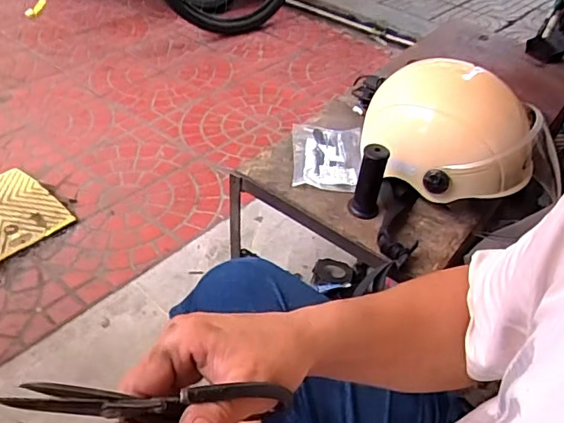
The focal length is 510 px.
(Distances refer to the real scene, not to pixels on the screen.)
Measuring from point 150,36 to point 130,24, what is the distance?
11.7cm

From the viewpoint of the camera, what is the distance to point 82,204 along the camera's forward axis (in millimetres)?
1248

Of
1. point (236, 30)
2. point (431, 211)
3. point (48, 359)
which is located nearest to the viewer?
point (431, 211)

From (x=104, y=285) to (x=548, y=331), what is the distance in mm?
943

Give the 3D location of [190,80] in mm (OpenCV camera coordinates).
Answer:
(-316, -452, 1757)

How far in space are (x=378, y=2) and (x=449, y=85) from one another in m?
1.74

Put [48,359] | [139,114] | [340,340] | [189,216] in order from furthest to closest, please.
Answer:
[139,114] → [189,216] → [48,359] → [340,340]

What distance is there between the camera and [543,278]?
1.059 ft

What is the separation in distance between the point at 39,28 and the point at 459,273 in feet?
7.04

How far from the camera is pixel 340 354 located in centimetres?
38.1

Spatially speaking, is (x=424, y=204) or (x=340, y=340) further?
(x=424, y=204)

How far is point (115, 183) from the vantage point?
132.9 centimetres

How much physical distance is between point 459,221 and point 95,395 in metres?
0.62

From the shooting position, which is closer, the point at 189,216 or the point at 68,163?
the point at 189,216

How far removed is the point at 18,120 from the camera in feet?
5.08

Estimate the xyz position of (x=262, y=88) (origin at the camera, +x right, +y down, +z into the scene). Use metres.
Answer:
(-0.068, -0.420, 1.741)

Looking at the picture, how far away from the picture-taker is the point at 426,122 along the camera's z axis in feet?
2.42

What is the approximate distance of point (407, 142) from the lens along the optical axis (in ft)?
2.41

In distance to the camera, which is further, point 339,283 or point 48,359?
point 339,283

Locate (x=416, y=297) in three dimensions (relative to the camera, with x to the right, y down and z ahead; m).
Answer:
(0.116, 0.075, 0.436)

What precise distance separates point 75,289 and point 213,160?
52.2 centimetres

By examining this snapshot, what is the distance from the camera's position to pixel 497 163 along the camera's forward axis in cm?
68.7

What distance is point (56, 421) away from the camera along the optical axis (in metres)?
0.85
